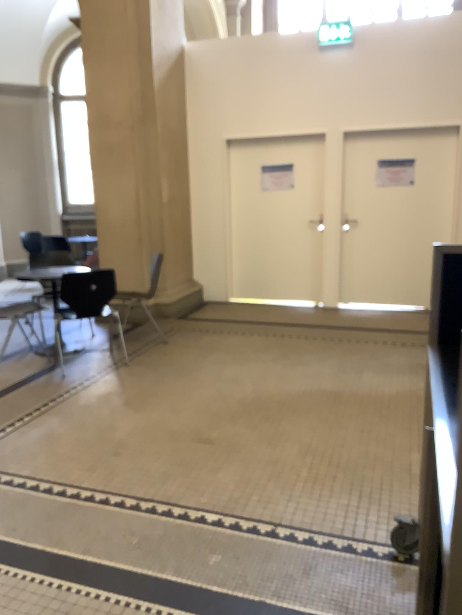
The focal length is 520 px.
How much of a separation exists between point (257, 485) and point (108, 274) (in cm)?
235

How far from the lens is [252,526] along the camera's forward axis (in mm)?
2191

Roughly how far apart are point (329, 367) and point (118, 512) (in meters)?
2.25

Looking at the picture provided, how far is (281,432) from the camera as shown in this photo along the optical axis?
9.95 feet

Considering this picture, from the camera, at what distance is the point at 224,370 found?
163 inches

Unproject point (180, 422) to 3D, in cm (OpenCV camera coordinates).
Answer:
(-31, 72, 319)

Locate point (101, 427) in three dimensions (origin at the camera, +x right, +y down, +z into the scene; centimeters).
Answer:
(-79, 74, 314)

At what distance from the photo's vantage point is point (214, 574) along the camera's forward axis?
191 centimetres

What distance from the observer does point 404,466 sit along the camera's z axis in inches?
103

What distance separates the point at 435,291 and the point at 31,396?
290cm

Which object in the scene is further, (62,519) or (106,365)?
(106,365)

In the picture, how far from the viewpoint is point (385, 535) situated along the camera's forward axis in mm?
2117

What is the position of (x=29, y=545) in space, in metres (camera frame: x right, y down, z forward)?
(-0.82, 0.97, 2.12)

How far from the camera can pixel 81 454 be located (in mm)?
2816

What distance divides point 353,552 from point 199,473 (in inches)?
34.2

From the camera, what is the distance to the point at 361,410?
10.8ft

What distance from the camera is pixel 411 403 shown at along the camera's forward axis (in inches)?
133

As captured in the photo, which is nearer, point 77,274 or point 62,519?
point 62,519

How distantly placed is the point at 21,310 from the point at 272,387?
6.89ft

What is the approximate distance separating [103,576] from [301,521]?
32.4 inches
